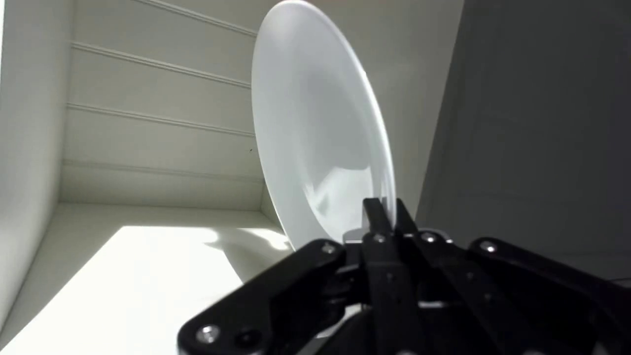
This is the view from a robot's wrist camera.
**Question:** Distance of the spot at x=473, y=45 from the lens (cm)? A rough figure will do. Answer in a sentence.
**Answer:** In this image, the depth of the spot at x=473, y=45 is roughly 25 cm.

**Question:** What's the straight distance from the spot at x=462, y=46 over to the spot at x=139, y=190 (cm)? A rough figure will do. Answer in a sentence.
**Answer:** The Euclidean distance from the spot at x=462, y=46 to the spot at x=139, y=190 measures 39 cm.

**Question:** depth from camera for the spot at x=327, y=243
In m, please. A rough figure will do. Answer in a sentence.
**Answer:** The spot at x=327, y=243 lies at roughly 0.12 m from the camera.

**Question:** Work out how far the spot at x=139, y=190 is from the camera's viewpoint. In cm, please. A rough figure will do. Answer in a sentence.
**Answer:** Seen from the camera, the spot at x=139, y=190 lies at a depth of 45 cm.

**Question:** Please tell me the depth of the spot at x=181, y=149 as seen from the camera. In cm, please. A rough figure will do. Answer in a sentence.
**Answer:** The distance from the camera to the spot at x=181, y=149 is 46 cm.

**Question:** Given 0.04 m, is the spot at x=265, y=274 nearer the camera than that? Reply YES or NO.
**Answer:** NO

